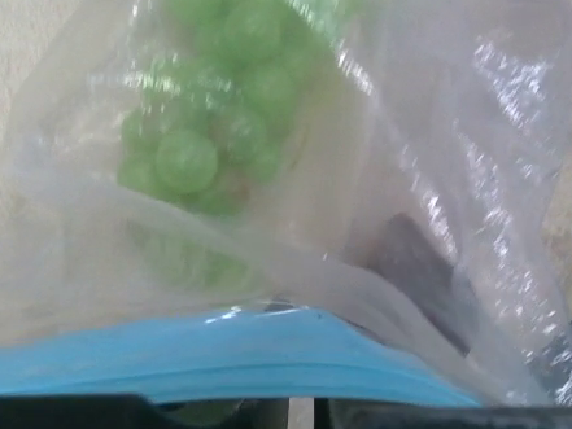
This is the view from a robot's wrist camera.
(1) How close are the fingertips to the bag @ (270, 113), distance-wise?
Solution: 3.3 in
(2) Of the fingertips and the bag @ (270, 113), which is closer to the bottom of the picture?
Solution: the fingertips
